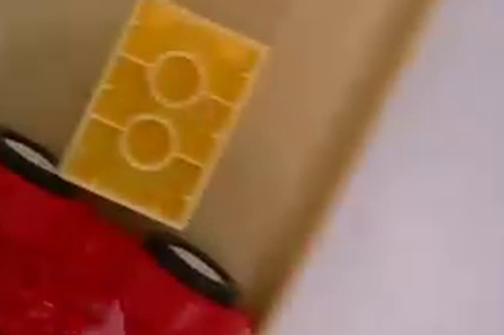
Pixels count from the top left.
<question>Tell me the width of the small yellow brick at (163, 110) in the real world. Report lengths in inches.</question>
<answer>Around 1.3 in</answer>
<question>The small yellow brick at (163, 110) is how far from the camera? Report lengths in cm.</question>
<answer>Around 18.1 cm</answer>
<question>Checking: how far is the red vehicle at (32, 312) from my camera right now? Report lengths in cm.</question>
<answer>Around 17.8 cm</answer>
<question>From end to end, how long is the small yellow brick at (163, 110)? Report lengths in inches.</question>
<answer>Around 1.9 in</answer>
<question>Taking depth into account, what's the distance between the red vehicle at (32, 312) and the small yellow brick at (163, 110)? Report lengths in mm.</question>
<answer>Around 56 mm</answer>
